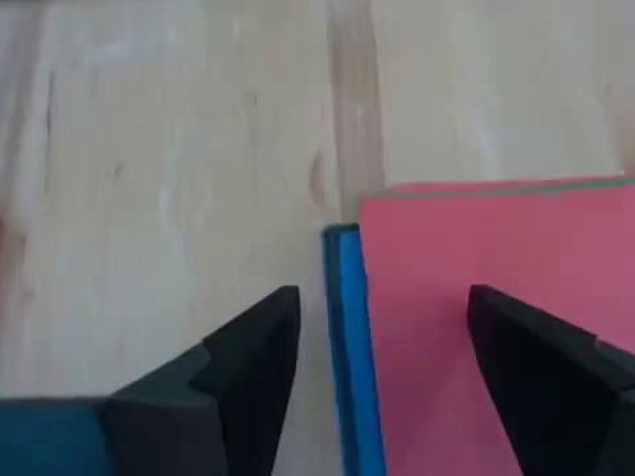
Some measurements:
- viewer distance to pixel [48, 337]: 4.4 inches
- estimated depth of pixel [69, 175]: 5.0 inches
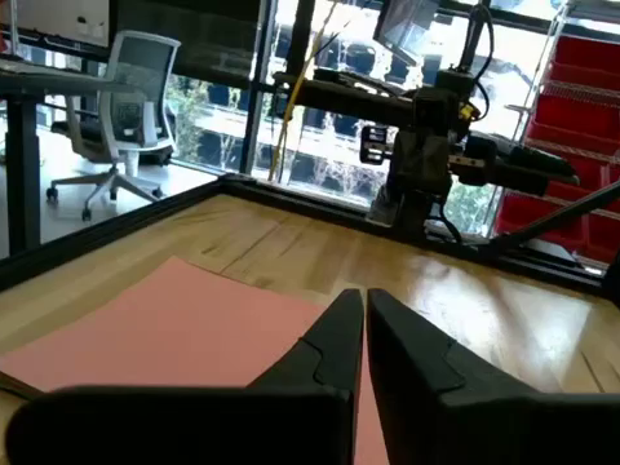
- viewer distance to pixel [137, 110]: 95.6 inches
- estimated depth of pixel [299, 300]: 18.1 inches
